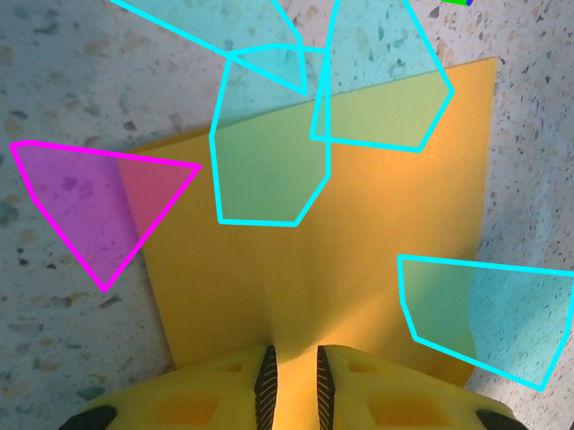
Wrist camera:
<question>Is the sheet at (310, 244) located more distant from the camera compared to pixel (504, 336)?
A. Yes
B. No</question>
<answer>B</answer>
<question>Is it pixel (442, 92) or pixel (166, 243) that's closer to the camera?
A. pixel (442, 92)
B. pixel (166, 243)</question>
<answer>B</answer>
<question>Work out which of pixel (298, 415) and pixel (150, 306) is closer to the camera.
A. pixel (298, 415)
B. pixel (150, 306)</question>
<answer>B</answer>
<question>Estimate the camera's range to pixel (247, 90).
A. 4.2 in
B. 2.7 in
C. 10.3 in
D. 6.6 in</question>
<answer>B</answer>
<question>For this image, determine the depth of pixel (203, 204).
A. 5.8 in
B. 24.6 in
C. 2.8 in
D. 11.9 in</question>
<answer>C</answer>
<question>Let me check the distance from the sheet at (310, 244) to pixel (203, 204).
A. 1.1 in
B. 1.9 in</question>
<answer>A</answer>
